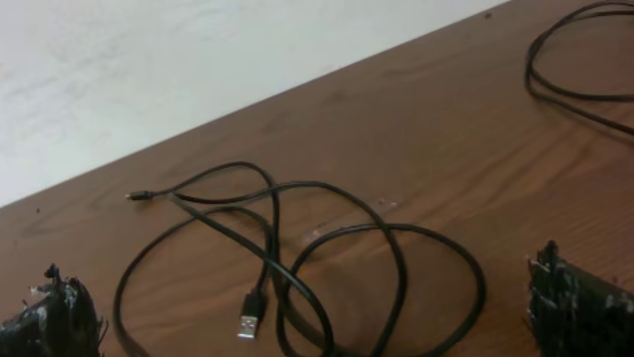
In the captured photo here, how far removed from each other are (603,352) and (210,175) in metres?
0.456

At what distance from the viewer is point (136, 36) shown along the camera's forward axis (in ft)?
1.762

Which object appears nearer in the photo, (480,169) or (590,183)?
(590,183)

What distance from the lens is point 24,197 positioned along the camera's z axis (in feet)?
2.042

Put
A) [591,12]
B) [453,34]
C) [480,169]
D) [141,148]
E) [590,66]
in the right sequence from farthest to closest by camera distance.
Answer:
[141,148]
[453,34]
[591,12]
[590,66]
[480,169]

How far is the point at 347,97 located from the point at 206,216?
0.752ft

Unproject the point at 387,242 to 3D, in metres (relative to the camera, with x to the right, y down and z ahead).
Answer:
(0.053, 0.048, 0.334)

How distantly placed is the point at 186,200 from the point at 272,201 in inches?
4.44

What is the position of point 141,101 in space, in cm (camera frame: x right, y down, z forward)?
(-24.1, -10.6, 58.4)

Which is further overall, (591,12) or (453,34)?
(453,34)

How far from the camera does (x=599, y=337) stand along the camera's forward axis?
7.8 cm

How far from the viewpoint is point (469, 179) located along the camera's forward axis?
1.170 feet

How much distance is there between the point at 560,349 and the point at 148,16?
0.561 m

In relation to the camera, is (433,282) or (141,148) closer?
(433,282)

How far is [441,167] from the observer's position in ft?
1.248

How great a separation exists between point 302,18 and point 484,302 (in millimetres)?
428

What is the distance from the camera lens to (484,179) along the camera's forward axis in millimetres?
351

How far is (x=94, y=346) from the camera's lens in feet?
0.315

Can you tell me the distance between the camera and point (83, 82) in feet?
1.821

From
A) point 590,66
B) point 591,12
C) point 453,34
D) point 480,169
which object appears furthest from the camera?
point 453,34

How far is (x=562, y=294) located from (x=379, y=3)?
552 millimetres

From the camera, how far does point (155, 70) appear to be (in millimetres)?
565

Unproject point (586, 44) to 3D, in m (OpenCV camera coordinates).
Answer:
(0.281, -0.140, 0.454)
